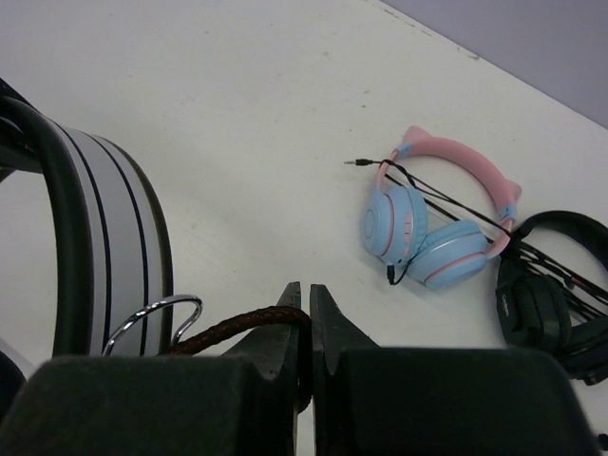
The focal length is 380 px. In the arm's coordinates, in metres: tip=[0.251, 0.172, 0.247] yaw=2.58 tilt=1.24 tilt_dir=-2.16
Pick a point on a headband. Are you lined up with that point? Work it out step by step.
Headband: at (104, 219)
Spot straight below the gripper: (285, 351)
Error right in the image ≈ -0.061 m
Error up in the image ≈ 0.008 m
Image right, in the arm's axes = (cos(yaw), sin(yaw)) = (cos(2.58), sin(2.58)) = (-0.846, 0.533)
Image up, in the arm's axes = (-sin(yaw), cos(yaw)) = (-0.533, -0.846)
Move = error right × image right + error up × image up = -0.061 × (-0.846, 0.533) + 0.008 × (-0.533, -0.846) = (0.047, -0.039) m
New position = tip + move = (0.251, 0.172) + (0.047, -0.039) = (0.298, 0.133) m
Distance to move = √(0.047² + (-0.039)²) = 0.061 m
Lined up (within 0.02 m)? 0.061 ≥ 0.02, so no
